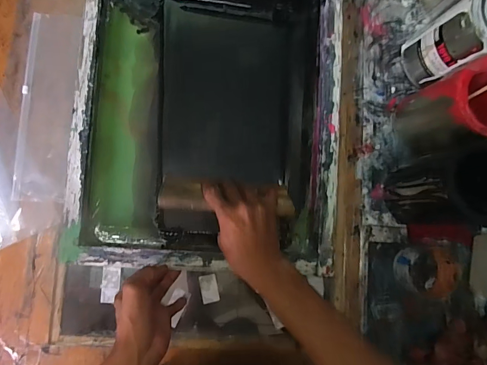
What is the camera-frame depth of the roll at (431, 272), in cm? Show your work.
Edges: (393, 271), (462, 271)
True span across the line of sight ≈ 11.1 cm
Span in the image = 462 - 393 = 69 px
Focal length ≈ 350 px
Distance from the camera = focal length × true span / span in the image = 350 × 11.1 / 69 = 56.3 cm
